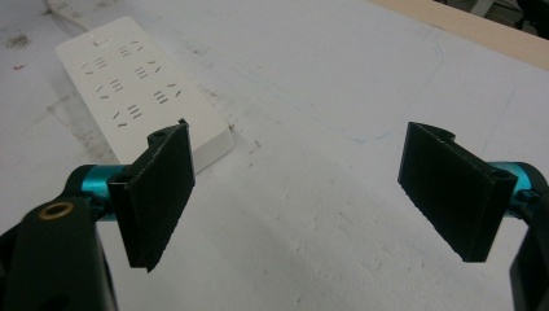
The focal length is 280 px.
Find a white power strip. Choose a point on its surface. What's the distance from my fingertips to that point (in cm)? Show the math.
Where the fingertips would meet: pixel (296, 171), depth ≈ 11.2 cm
White power strip: pixel (140, 93), depth ≈ 25.3 cm
Forward = object depth − fingertip depth = 25.3 − 11.2 = 14.1 cm
Right of the fingertips ≈ -13.0 cm
Down from the fingertips ≈ -6.2 cm
Straight-line distance = √(forward² + right² + down²) = √(14.1² + (-13.0)² + (-6.2)²) = 20.2 cm
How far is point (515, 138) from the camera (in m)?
0.24
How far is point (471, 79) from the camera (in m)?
0.28
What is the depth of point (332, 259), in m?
0.20
